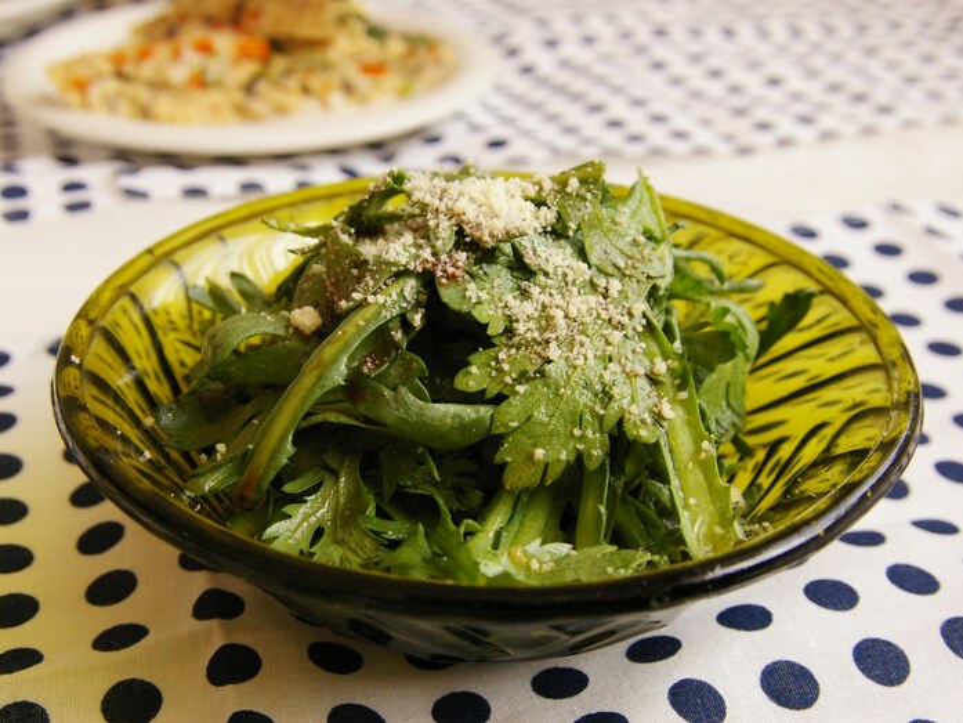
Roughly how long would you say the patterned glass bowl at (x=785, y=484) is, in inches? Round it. 6 in.
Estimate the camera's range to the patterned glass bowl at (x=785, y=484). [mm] 283 mm.
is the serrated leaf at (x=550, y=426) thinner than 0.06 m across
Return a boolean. True
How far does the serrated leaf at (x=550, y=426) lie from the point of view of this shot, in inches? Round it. 10 in.
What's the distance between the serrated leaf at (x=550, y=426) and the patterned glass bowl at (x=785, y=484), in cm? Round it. 5 cm.
